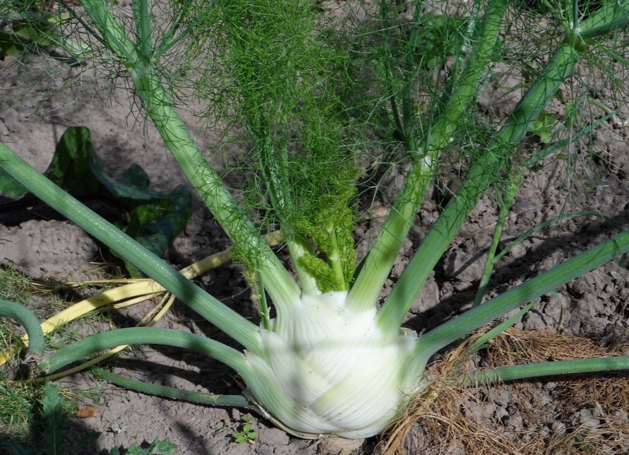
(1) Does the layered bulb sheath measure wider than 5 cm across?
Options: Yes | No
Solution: Yes
